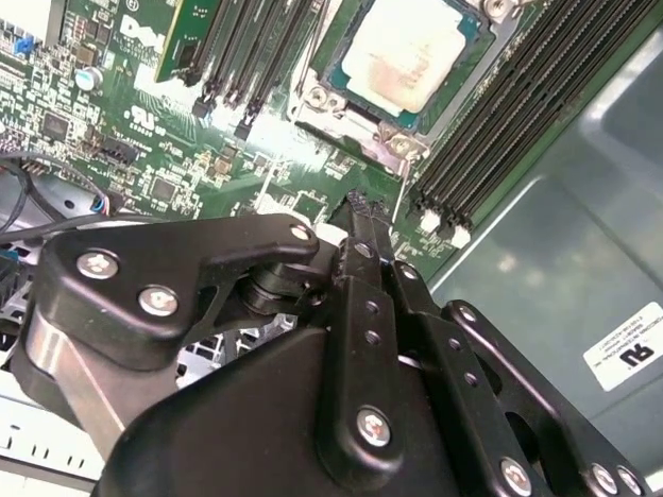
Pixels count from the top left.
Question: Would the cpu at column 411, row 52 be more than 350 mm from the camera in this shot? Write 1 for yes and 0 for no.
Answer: 0

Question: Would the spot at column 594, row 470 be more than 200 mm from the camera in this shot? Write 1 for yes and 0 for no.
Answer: 0

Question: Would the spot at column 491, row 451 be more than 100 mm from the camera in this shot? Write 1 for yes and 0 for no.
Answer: 0

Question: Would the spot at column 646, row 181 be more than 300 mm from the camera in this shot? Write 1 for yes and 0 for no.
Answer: 0

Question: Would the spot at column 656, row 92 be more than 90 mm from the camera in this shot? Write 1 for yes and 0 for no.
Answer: 1

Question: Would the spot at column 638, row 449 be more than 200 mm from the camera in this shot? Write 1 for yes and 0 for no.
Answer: 0

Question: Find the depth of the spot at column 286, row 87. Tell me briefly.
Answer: The spot at column 286, row 87 sits about 196 mm away.

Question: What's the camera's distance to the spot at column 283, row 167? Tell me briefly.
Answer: The camera is 219 mm from the spot at column 283, row 167.

